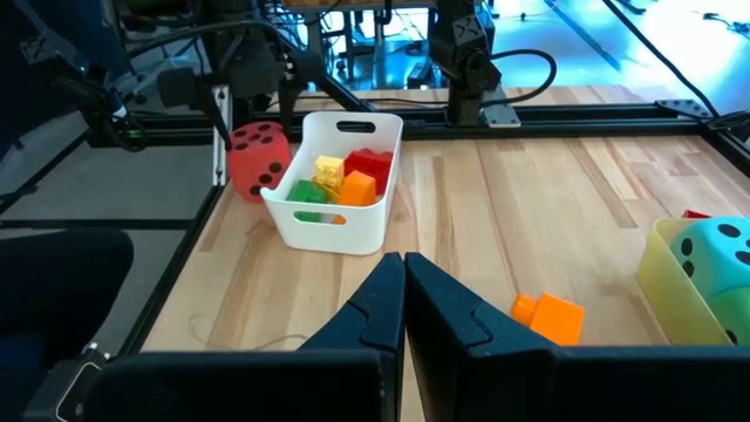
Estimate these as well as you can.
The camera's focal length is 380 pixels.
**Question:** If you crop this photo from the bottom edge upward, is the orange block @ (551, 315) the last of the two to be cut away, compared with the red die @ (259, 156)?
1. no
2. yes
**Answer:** 1.

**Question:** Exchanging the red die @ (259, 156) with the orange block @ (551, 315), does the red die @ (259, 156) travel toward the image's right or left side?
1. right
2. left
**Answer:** 1.

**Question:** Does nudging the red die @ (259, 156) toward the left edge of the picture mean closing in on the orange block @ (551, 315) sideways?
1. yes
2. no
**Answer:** 2.

